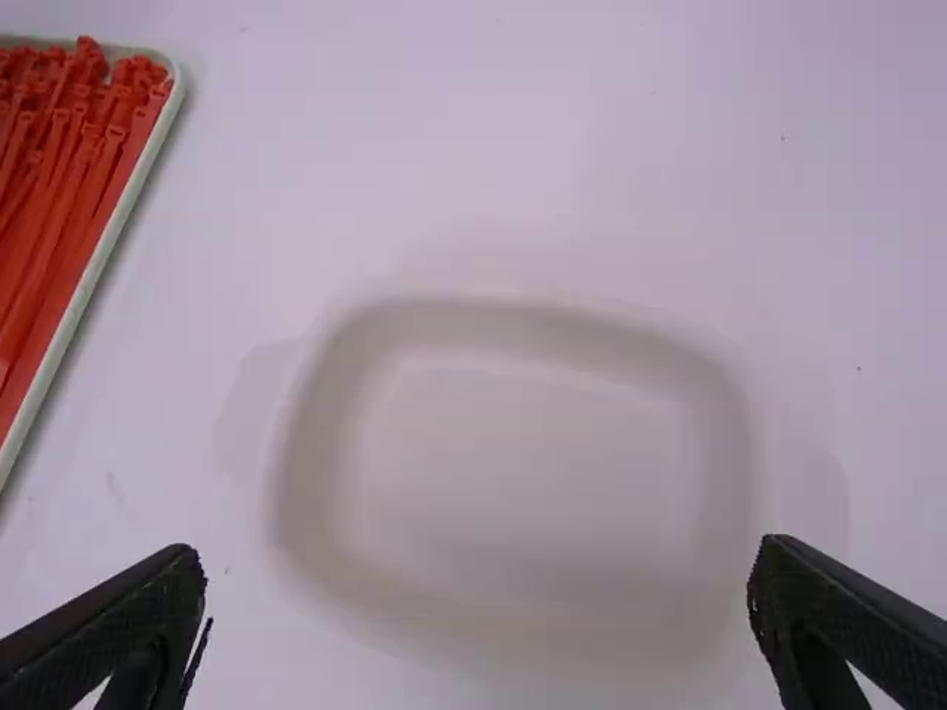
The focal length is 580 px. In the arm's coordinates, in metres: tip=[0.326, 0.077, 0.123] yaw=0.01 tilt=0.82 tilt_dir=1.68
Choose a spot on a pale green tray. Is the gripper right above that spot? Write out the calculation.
Pale green tray: at (37, 391)
Where the gripper would land: (520, 579)
Offset right in the picture ≈ -0.236 m
Offset up in the picture ≈ 0.088 m
Picture right, in the arm's axes = (cos(yaw), sin(yaw)) = (cos(0.01), sin(0.01)) = (1.000, 0.010)
Picture up, in the arm's axes = (-sin(yaw), cos(yaw)) = (-0.010, 1.000)
Move = offset right · picture right + offset up · picture up = -0.236 · (1.000, 0.010) + 0.088 · (-0.010, 1.000) = (-0.237, 0.086) m
New position = tip + move = (0.326, 0.077) + (-0.237, 0.086) = (0.089, 0.163) m
Distance to move = √((-0.237)² + 0.086²) = 0.252 m
Lined up (within 0.02 m)? 0.252 ≥ 0.02, so no
